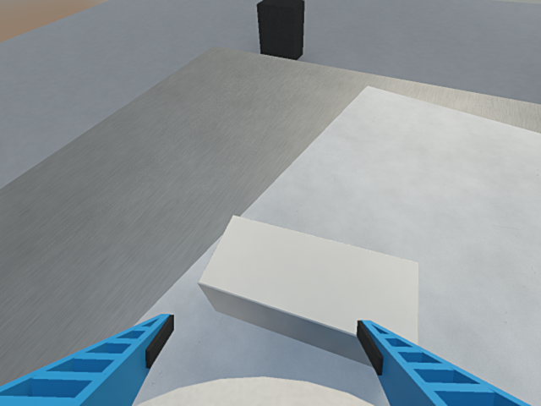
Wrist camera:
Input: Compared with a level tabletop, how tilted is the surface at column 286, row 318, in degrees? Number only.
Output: 90
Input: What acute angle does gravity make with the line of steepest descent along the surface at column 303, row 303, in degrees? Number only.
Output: 90
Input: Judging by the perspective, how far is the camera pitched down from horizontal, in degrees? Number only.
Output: 51
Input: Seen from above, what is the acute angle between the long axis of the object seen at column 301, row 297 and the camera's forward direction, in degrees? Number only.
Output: 67
